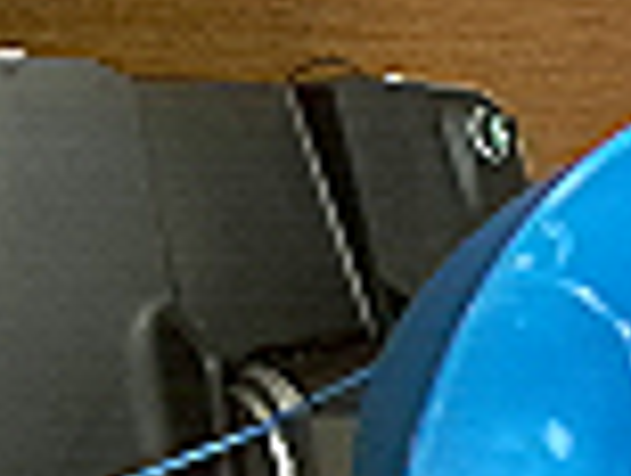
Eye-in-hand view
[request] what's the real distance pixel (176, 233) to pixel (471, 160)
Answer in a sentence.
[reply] Measured in 3D, the distance from pixel (176, 233) to pixel (471, 160) is 31.4 centimeters.
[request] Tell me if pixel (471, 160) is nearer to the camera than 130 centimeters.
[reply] Yes.
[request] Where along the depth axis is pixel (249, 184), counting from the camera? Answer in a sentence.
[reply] From where the picture was taken, pixel (249, 184) is about 62.6 centimeters away.
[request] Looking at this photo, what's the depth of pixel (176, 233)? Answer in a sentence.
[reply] From where the picture was taken, pixel (176, 233) is about 56.6 centimeters away.
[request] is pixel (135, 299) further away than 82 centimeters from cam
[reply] No.
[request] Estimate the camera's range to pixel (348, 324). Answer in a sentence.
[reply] Looking through the camera, pixel (348, 324) is about 62.8 centimeters away.
